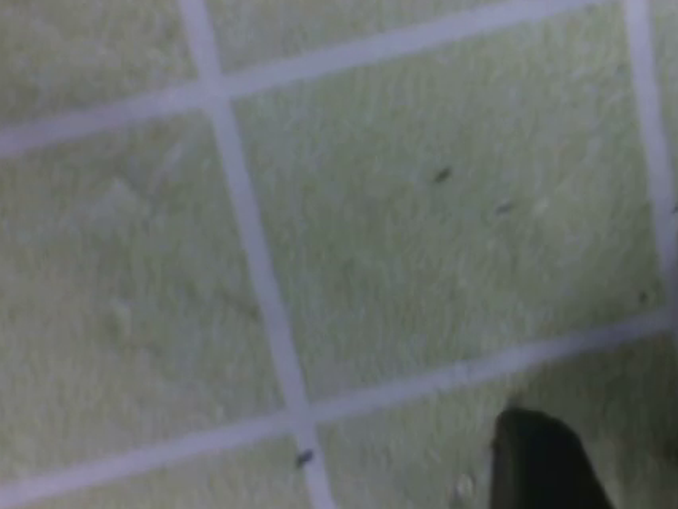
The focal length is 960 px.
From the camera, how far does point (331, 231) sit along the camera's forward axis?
14.3cm

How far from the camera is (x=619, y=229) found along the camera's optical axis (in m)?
0.14

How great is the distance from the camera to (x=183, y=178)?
140mm

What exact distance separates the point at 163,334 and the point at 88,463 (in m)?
0.02

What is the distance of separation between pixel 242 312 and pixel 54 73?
0.04 meters

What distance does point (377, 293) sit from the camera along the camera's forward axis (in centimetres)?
14.5

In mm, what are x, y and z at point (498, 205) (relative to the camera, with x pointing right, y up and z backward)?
(24, 7, -143)

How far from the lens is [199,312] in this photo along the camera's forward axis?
0.472 ft

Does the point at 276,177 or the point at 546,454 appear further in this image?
the point at 276,177

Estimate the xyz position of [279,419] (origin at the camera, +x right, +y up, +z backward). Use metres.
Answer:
(-0.009, -0.026, -0.147)

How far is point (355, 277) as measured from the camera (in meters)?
0.14

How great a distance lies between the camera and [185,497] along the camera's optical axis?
14.9 centimetres

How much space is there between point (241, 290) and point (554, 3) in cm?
6.1

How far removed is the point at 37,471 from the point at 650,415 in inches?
3.75

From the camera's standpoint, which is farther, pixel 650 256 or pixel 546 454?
pixel 650 256

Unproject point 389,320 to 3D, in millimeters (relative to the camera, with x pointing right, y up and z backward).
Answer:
(8, -10, -146)

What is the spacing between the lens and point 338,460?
14.9 cm

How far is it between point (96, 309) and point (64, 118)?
28 mm

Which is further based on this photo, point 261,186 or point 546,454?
point 261,186

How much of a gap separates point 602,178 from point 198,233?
0.06m

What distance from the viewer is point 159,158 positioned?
0.14 metres
